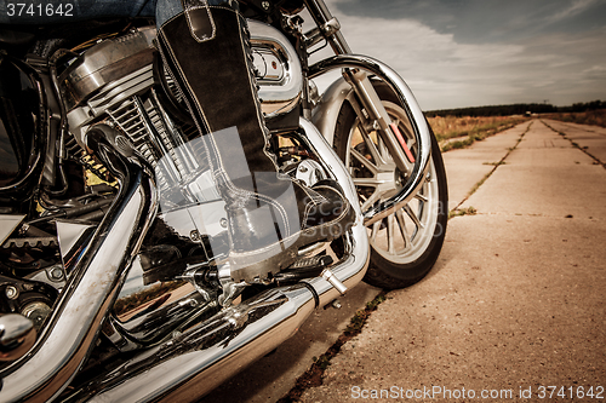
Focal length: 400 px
**Could you work out the distance between the front fender seen at <331, 108> and the front wheel seen at <381, 182>?**
Roughly 0.31 m.

**What would a ruler say the front wheel is, lengthwise?**
Looks like 0.66 m.

